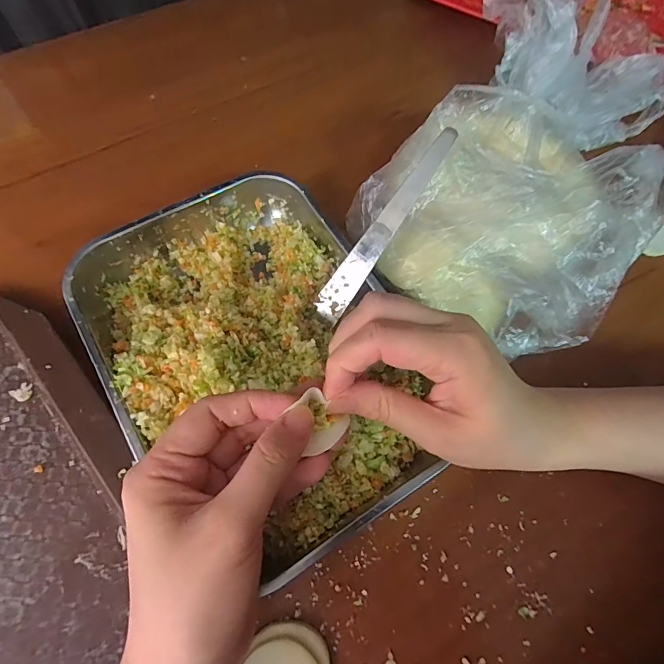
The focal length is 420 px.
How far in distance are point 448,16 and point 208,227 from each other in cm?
35.0

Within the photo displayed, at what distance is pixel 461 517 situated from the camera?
0.896 feet

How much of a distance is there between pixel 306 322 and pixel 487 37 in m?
0.34

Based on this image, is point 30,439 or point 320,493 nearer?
point 320,493

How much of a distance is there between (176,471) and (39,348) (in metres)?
0.17

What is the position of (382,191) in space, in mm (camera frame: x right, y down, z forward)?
(37, -101, 301)

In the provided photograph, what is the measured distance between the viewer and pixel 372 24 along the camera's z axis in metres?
0.46

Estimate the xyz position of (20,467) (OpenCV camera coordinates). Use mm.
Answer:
(-203, 89, 273)

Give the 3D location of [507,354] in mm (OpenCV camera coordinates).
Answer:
(126, 16, 301)

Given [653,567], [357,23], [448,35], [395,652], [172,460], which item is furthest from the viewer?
[357,23]

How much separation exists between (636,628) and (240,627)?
0.824 ft

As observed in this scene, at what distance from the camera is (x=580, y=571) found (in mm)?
265

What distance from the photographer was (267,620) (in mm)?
246

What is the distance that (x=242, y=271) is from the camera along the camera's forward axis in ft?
1.10

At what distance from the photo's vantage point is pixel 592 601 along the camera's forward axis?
260 mm

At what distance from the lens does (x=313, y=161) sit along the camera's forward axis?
407 millimetres

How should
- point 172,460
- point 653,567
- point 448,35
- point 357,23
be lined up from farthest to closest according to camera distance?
1. point 357,23
2. point 448,35
3. point 653,567
4. point 172,460

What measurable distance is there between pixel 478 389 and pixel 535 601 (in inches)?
6.32

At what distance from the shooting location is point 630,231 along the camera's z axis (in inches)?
10.78

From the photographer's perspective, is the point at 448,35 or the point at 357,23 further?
the point at 357,23

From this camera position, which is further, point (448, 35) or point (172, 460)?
point (448, 35)

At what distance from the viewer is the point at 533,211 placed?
0.28 m

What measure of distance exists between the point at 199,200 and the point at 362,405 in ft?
0.68
